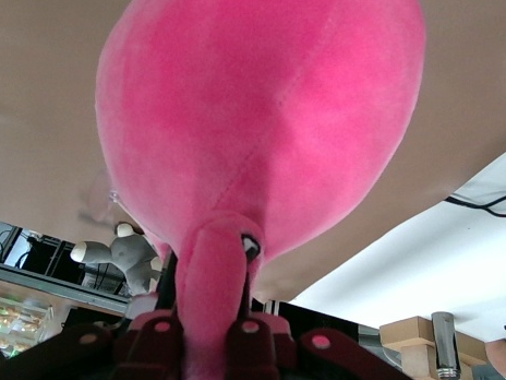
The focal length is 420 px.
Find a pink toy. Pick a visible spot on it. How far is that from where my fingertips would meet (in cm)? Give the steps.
Where the fingertips would meet: pixel (216, 314), depth ≈ 16.4 cm
Pink toy: pixel (260, 73), depth ≈ 13.2 cm
Ahead = object depth - fingertip depth = 13.2 - 16.4 = -3.2 cm
Right of the fingertips ≈ 1.6 cm
Down from the fingertips ≈ -8.7 cm
Distance = √(ahead² + right² + down²) = √((-3.2)² + 1.6² + (-8.7)²) = 9.4 cm
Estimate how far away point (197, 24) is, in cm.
13.8
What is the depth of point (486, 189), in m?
0.745
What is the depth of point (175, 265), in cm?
13.4
